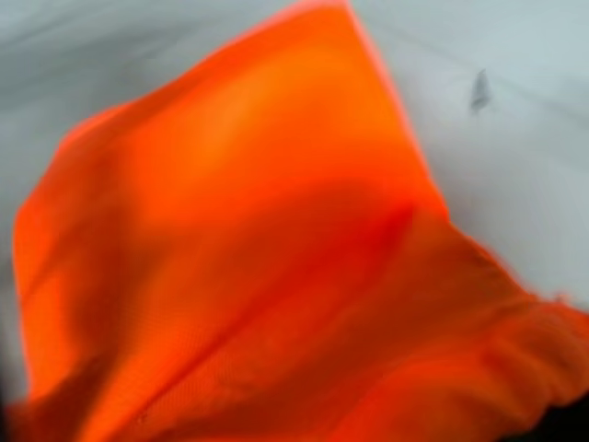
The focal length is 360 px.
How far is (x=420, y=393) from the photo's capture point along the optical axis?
0.077 meters

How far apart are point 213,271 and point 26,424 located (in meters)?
0.065

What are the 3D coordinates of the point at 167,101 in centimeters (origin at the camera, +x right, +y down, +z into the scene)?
(-5.5, -5.4, 16.3)

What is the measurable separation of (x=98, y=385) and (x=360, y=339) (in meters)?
0.073

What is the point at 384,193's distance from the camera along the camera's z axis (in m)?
0.135

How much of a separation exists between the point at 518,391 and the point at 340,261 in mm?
59

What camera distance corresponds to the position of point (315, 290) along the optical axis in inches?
4.41

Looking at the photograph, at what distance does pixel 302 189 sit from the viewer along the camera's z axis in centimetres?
13.6

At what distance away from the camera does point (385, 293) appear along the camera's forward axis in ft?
0.342

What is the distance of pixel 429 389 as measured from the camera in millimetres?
77

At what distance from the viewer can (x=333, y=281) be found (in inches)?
4.46

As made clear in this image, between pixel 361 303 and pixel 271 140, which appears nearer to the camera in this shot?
pixel 361 303

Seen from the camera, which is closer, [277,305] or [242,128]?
[277,305]

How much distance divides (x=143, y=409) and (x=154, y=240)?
0.174 feet

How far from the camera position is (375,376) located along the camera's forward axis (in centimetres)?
8.4

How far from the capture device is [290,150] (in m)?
0.144

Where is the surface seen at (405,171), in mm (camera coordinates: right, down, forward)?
(47, -20, 147)

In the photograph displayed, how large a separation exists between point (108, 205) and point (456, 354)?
119 mm

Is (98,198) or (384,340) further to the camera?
(98,198)

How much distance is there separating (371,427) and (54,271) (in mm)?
110

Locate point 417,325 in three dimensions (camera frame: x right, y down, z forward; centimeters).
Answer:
(3.3, 2.7, 9.2)
